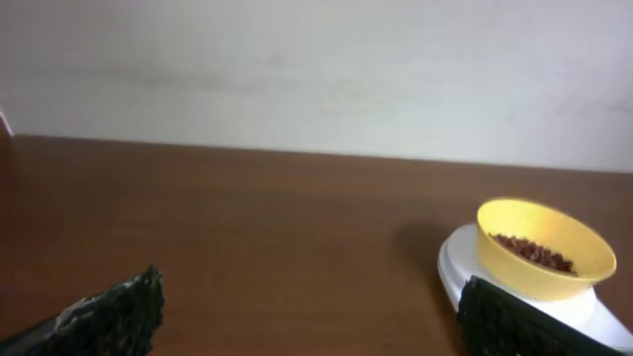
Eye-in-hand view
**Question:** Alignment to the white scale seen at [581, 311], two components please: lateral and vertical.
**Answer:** right by 25.0 centimeters, down by 17.3 centimeters

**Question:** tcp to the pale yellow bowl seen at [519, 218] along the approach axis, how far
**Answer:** 24.5 centimeters

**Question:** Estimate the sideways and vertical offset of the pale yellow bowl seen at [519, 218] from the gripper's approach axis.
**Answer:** right by 23.7 centimeters, down by 13.4 centimeters

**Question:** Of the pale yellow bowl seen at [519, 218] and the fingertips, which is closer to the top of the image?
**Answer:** the pale yellow bowl seen at [519, 218]

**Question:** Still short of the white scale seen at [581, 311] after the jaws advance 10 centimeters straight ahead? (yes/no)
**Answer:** yes

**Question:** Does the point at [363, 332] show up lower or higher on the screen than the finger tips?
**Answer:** lower

